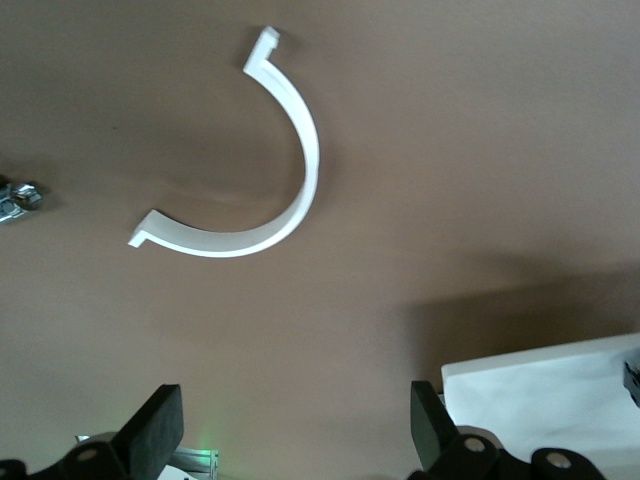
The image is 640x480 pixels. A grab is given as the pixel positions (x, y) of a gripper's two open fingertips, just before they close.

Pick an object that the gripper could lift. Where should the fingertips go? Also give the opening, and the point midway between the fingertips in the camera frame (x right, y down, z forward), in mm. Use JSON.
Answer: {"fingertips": [[275, 202], [309, 225]], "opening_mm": 34, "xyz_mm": [-24, -24, 307]}

